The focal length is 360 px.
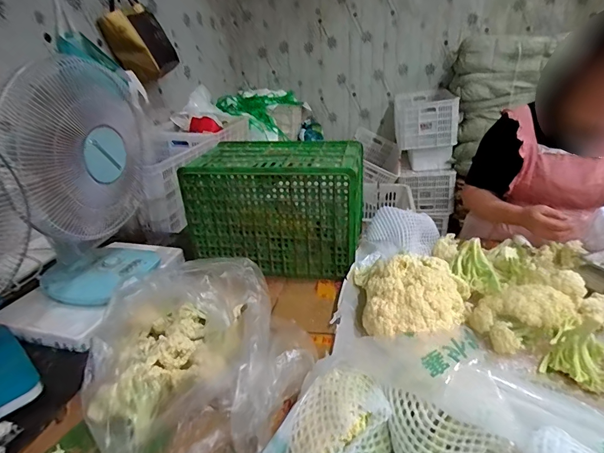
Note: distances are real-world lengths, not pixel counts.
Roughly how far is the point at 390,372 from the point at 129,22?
82.85 inches

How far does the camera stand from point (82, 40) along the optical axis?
1711 mm

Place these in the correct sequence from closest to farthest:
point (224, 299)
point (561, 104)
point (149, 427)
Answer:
point (149, 427) < point (224, 299) < point (561, 104)

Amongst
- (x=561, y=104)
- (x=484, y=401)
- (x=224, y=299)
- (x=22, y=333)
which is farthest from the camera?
(x=561, y=104)

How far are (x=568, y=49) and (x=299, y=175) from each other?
76.1cm

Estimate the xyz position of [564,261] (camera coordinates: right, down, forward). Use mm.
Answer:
(764, 103, 1065)

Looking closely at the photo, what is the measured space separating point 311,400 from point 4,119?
0.760 m

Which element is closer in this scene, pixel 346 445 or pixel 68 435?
pixel 346 445

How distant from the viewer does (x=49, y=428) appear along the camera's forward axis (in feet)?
2.222

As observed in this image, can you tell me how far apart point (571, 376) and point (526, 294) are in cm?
16.8

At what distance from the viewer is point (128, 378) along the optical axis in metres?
0.639

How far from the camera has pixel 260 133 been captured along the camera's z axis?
2.766m

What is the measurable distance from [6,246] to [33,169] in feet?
0.587

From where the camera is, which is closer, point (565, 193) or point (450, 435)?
point (450, 435)

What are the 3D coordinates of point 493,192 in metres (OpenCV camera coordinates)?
(0.617, -0.110, 1.183)

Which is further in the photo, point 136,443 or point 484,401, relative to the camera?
point 136,443

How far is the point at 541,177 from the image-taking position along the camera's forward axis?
1.061 metres

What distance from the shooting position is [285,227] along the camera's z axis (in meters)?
1.049

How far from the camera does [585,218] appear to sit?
1.117 m

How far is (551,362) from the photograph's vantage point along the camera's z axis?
2.391 ft

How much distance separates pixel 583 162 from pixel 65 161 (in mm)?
1358

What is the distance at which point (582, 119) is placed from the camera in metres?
1.047

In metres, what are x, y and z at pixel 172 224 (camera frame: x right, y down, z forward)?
(-0.565, -0.006, 1.589)
